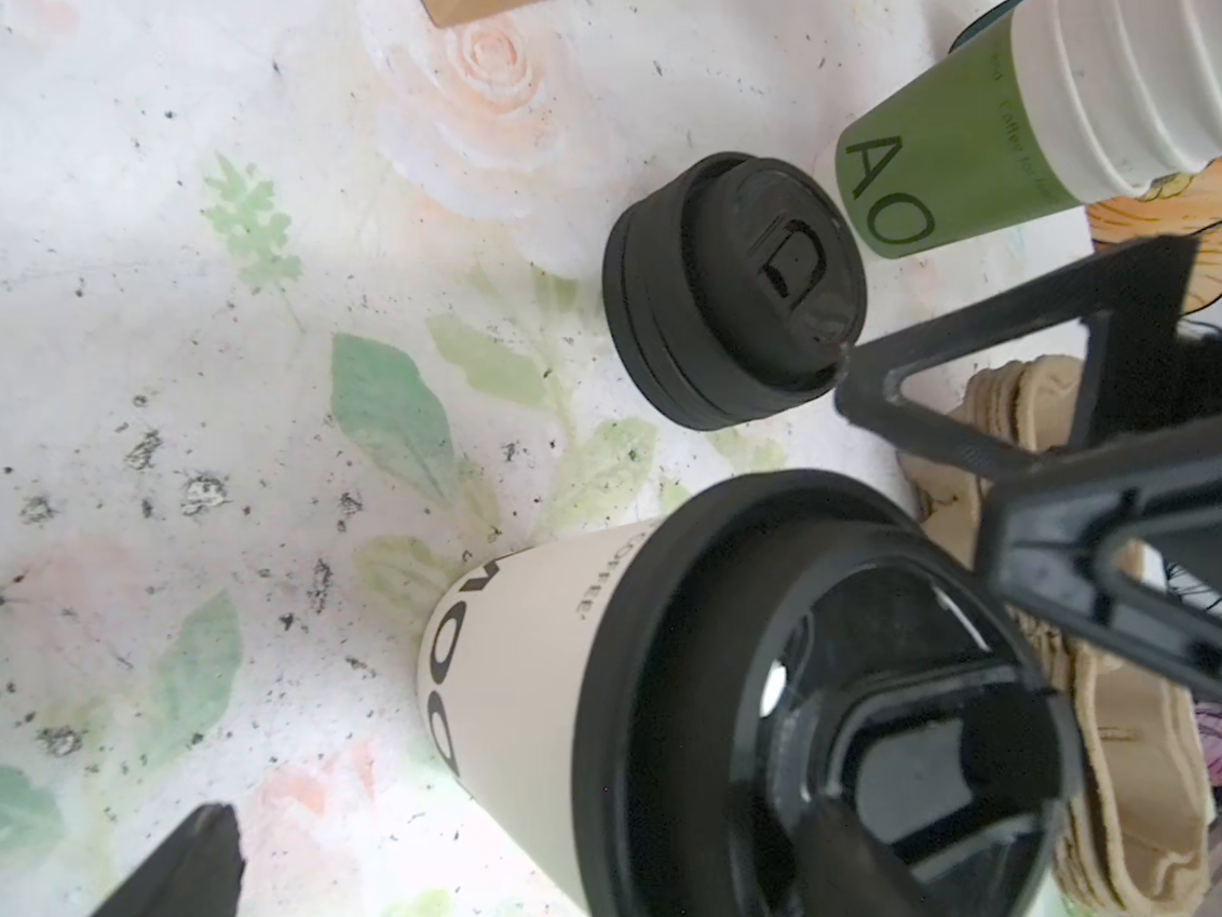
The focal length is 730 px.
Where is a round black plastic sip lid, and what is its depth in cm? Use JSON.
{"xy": [732, 275], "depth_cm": 23.1}
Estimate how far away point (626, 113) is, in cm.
29.0
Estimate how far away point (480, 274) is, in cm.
23.6
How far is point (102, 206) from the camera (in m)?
0.18
